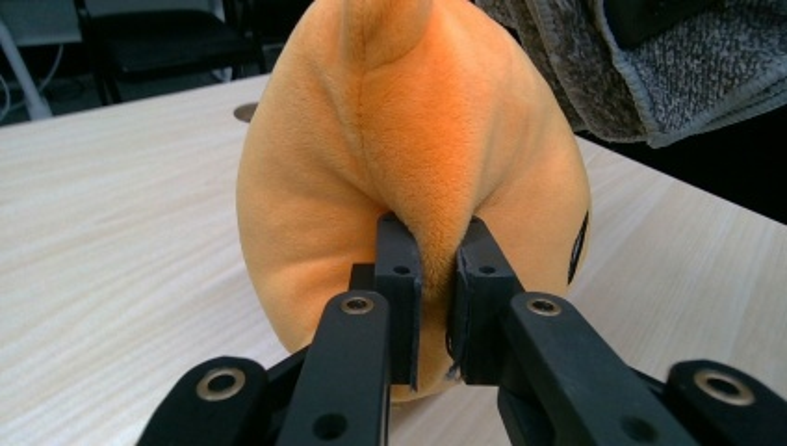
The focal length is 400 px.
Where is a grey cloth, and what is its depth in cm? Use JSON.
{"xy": [659, 91], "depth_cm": 16.3}
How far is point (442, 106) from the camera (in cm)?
7.9
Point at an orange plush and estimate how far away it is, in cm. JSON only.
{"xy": [411, 125], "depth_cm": 8.0}
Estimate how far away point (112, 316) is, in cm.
20.5
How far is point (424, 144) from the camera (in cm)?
8.1
